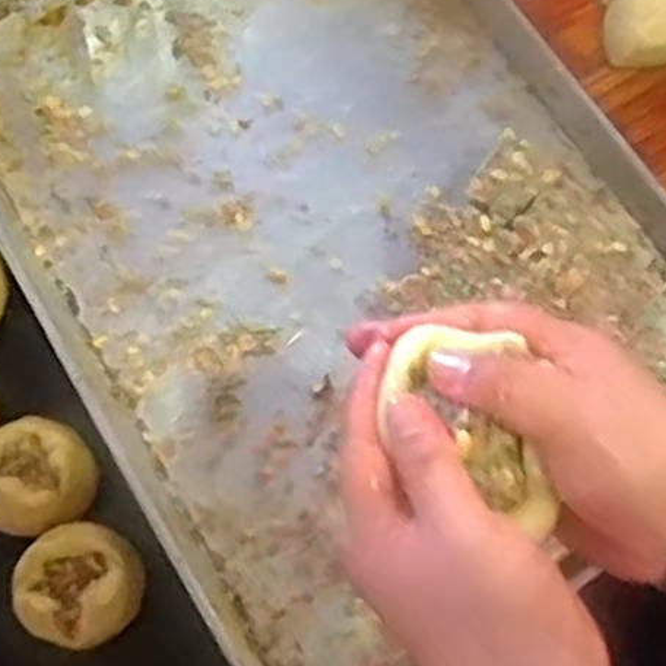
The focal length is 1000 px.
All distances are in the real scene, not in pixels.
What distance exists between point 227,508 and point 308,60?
0.347 meters

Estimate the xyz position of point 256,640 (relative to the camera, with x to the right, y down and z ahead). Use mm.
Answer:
(-48, 193, 649)

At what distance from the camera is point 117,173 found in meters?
0.756

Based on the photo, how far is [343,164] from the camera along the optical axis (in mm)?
749

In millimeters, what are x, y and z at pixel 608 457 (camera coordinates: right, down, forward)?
(99, 45, 358)

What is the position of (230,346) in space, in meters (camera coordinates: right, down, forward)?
(-0.072, 0.009, 0.709)

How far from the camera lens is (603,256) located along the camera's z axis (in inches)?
25.58

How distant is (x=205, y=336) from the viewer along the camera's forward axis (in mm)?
714

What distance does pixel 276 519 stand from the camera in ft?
2.229

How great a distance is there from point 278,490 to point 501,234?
0.228 m

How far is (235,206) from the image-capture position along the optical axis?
741mm

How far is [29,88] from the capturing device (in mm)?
770

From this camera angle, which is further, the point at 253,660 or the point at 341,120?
the point at 341,120

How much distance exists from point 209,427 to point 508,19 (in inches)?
14.55

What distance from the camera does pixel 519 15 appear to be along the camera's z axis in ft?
2.364

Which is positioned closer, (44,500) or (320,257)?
(44,500)

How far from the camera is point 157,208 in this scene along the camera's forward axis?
0.745 metres

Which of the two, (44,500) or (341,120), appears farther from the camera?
(341,120)

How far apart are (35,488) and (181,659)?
0.173 metres

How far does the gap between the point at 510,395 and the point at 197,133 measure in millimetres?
464

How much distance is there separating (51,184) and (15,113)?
0.214 ft
